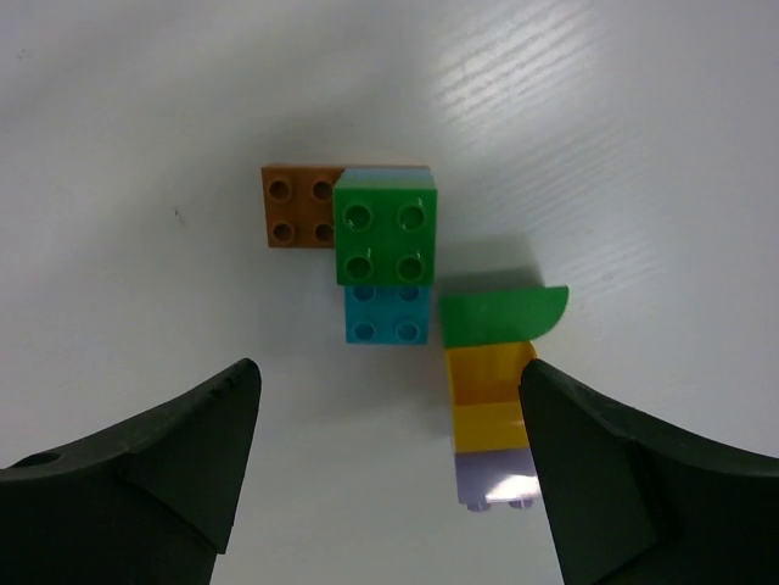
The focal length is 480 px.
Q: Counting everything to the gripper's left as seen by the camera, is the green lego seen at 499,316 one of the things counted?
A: no
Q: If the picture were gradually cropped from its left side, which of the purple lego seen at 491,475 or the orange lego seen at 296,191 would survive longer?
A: the purple lego
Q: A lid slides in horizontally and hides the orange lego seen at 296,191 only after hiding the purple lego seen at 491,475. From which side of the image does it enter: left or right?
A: right
